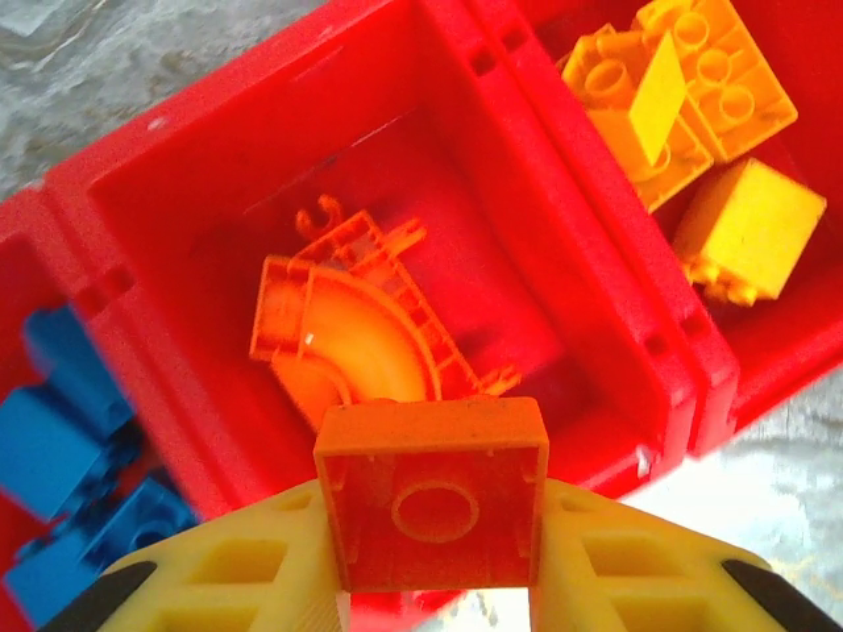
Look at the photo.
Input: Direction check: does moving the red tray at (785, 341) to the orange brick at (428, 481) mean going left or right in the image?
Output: left
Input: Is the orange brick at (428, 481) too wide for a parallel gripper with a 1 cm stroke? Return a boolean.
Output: True
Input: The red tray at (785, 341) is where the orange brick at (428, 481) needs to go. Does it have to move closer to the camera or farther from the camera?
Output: farther
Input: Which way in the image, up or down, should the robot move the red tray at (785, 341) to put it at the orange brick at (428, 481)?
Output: down
